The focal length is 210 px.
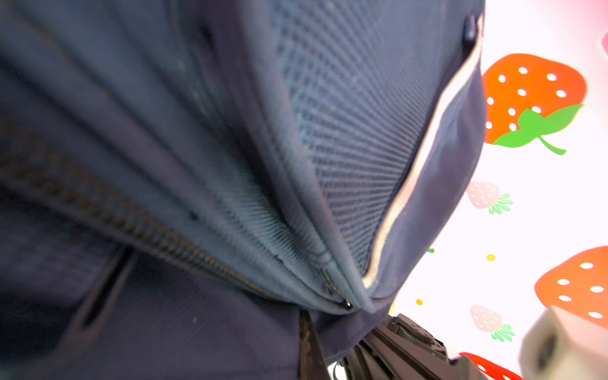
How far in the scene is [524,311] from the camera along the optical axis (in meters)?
0.496

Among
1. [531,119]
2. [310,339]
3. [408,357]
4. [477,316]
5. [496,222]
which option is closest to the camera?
[310,339]

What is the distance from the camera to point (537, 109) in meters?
0.453

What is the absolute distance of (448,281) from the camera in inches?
23.17

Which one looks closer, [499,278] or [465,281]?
[499,278]

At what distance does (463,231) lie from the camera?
0.555m

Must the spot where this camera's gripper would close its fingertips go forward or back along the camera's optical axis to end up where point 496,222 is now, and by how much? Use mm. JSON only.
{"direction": "forward", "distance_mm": 419}

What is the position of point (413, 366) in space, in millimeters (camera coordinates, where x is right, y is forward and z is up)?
(74, 133, -97)

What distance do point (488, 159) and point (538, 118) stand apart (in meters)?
0.106

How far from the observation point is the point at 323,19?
4.5 cm

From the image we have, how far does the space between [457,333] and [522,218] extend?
1.085 feet

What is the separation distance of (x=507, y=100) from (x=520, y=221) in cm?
25.8

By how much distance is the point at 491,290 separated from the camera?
531 mm

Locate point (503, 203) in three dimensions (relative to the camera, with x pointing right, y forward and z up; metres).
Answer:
(0.494, 0.501, -0.007)

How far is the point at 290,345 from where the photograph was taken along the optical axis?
72 millimetres

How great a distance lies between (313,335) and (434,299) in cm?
70.9

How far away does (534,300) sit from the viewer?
0.484 m

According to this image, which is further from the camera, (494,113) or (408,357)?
(494,113)

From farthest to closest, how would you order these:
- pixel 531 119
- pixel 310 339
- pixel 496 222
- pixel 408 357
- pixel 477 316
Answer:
pixel 477 316
pixel 496 222
pixel 531 119
pixel 408 357
pixel 310 339

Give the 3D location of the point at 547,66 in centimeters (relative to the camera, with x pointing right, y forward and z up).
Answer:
(52.1, 44.1, 25.8)

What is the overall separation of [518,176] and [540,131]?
0.306ft

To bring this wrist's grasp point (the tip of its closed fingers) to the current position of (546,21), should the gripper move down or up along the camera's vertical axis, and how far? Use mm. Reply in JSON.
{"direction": "up", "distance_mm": 393}

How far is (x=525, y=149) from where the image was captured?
470 mm

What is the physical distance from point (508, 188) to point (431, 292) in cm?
32.1

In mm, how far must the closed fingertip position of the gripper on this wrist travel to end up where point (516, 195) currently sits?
645

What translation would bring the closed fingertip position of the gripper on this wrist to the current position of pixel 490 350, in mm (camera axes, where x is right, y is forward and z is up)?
(505, 453, -312)

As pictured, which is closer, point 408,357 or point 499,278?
point 408,357
